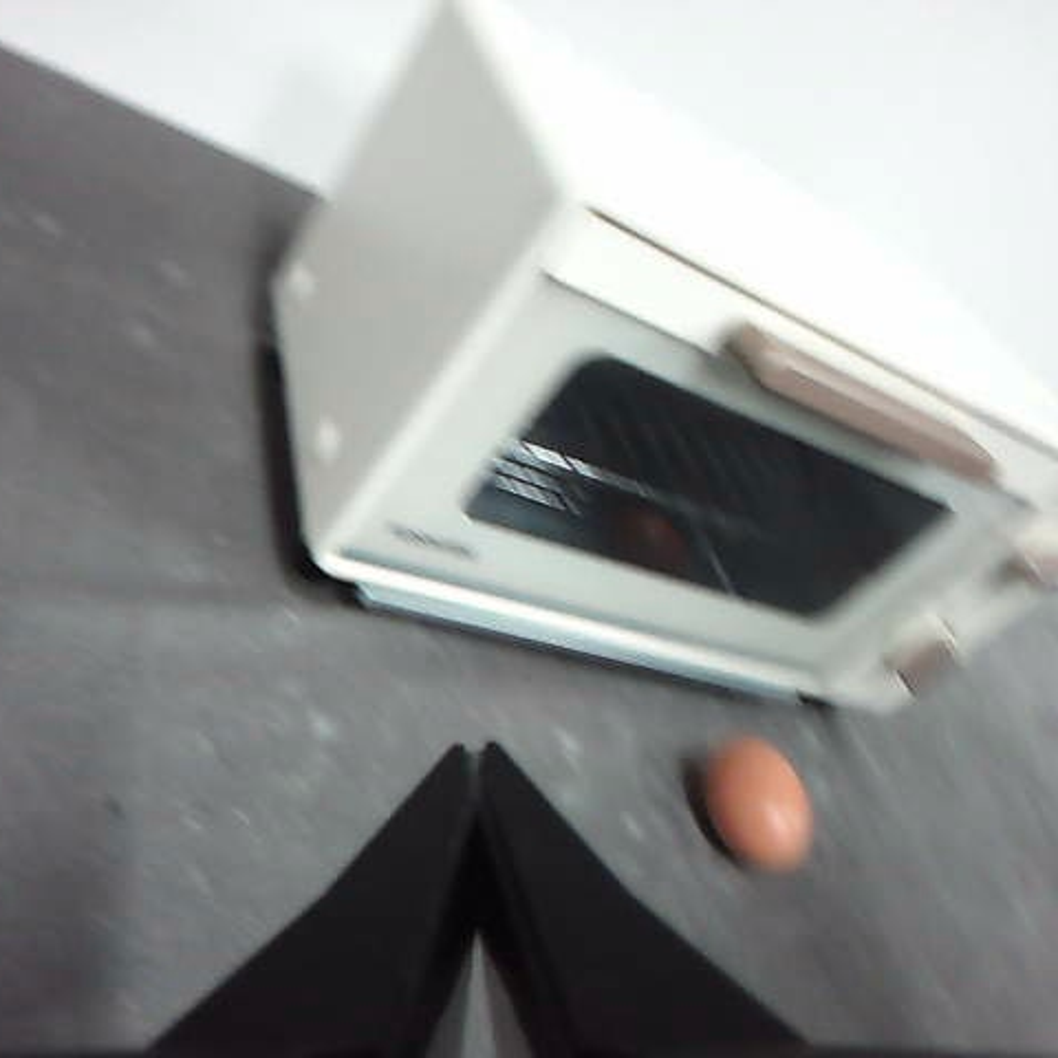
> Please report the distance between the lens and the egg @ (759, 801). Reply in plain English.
Relative to the camera, the egg @ (759, 801) sits at a depth of 17.4 in.
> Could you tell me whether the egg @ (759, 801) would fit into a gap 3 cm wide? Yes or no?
No.
